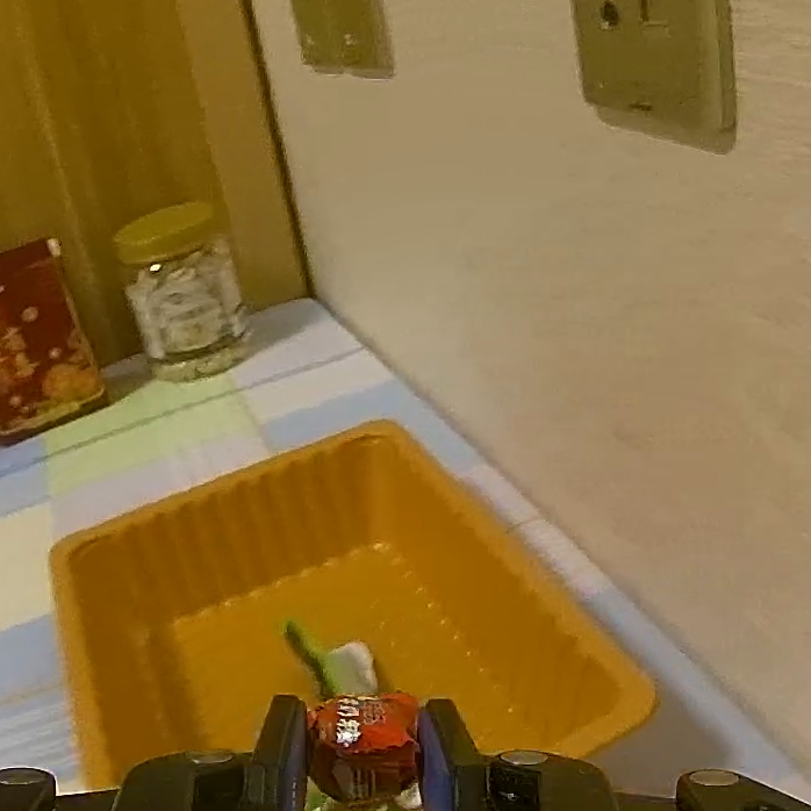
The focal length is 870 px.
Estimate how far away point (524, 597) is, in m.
0.372
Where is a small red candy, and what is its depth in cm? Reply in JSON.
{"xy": [360, 737], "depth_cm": 12.8}
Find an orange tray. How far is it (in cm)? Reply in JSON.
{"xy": [353, 538], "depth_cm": 51.0}
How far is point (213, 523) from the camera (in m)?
0.484
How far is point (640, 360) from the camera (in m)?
0.358
